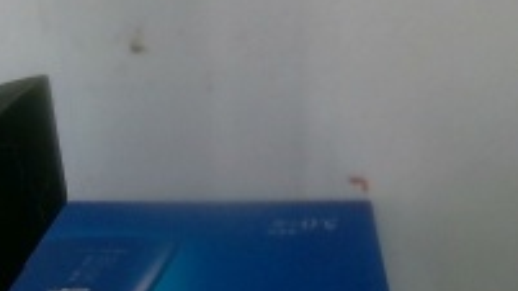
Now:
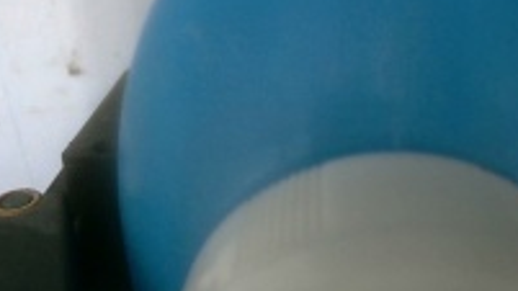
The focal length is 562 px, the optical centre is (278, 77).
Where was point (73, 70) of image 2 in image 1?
[135, 48]
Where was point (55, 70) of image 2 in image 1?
[117, 47]
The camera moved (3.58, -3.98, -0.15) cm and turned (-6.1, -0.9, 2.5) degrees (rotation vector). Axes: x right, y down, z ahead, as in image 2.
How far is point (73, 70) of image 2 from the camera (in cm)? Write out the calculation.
Match in image 1: (135, 48)
Lens distortion: small
Without the rotation = (135, 48) rotated by (6.1, 0.9, -2.5) degrees = (140, -6)
Parallax in y = -6 − 70 = -76 px
Pixels from centre = -6 − 77 = -83 px
Depth = (focal length × move down − pixels from centre × move ahead) ÷ parallax = (562 × (-3.98) − (-83) × (-0.15)) ÷ (-76) = (-2236.76 − 12.45) ÷ (-76) = -2249.21 ÷ (-76) = 29.6 cm
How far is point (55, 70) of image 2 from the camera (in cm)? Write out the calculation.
Match in image 1: (117, 47)
Lens distortion: small
Without the rotation = (117, 47) rotated by (6.1, 0.9, -2.5) degrees = (122, -6)
Parallax in y = -6 − 70 = -76 px
Pixels from centre = -6 − 77 = -83 px
Depth = (focal length × move down − pixels from centre × move ahead) ÷ parallax = (562 × (-3.98) − (-83) × (-0.15)) ÷ (-76) = (-2236.76 − 12.45) ÷ (-76) = -2249.21 ÷ (-76) = 29.6 cm
